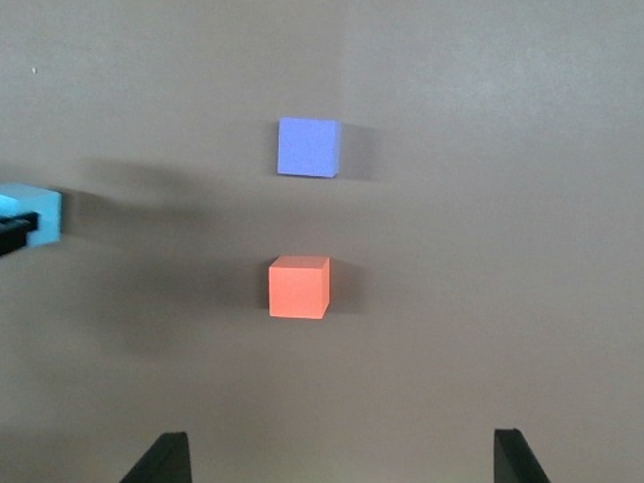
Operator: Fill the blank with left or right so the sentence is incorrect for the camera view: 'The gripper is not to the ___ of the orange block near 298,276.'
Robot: right
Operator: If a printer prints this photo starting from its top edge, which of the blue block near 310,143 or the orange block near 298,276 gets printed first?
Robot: the blue block
